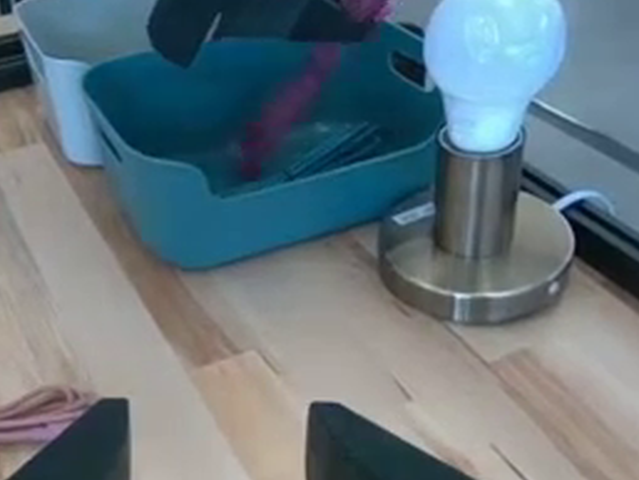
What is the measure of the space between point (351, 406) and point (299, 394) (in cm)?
2.4

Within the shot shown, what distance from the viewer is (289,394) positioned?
37.9 cm

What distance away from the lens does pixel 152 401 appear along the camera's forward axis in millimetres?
370

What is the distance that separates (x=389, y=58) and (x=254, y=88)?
0.283ft

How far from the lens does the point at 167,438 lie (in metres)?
0.352

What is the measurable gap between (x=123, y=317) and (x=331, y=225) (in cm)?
13.0

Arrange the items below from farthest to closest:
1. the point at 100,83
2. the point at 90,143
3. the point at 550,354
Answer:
the point at 90,143 → the point at 100,83 → the point at 550,354

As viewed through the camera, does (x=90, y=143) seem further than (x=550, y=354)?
Yes

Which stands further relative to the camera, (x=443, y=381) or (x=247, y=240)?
(x=247, y=240)

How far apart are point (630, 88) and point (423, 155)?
2.418 meters

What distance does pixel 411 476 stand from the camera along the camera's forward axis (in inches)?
3.27

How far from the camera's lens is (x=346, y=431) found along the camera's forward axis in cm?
9.5

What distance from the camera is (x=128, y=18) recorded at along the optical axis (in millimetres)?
625

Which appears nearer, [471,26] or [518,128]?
[471,26]

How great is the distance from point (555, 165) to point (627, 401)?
1996 millimetres

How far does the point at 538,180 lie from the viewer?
503mm

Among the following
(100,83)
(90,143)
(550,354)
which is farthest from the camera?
(90,143)

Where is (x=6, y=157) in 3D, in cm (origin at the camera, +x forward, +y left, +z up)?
(55.2, 22.2, 6.0)

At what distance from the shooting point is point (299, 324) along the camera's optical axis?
0.419 meters

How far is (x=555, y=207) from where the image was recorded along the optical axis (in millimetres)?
472

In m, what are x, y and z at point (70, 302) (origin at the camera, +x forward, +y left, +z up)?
(0.425, 0.135, -0.033)

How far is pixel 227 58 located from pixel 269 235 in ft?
0.465

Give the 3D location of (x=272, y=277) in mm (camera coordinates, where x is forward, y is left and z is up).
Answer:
(451, 27, -21)
